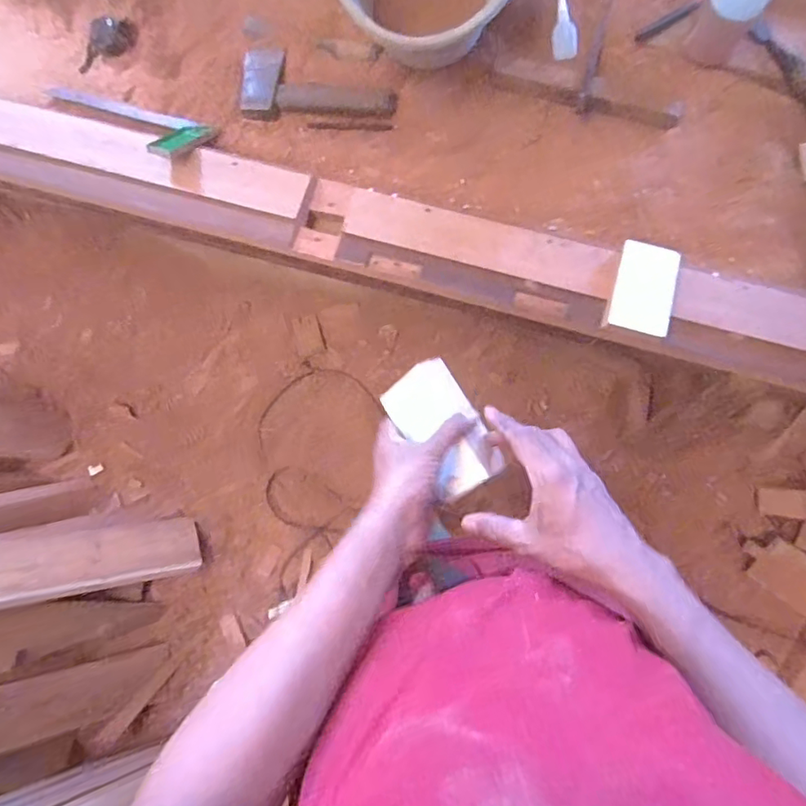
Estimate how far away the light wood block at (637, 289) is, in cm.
72.1
